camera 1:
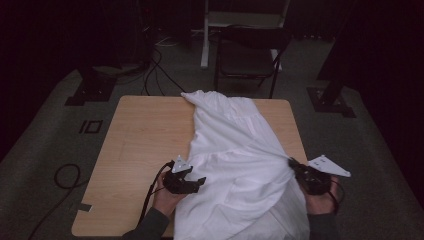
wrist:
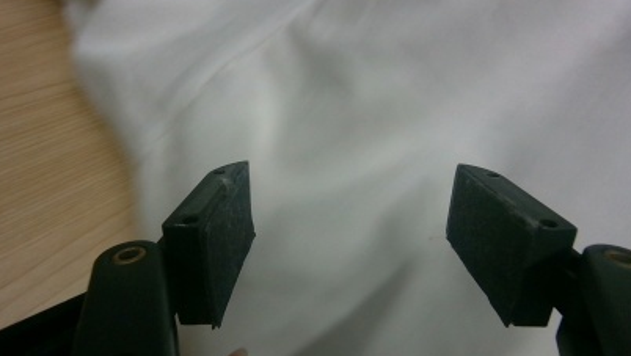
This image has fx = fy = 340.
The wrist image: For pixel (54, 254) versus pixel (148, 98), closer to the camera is pixel (54, 254).
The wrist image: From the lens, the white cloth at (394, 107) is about 21 cm away.
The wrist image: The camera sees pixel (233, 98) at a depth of 20 cm.
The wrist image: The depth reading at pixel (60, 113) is 18 cm.
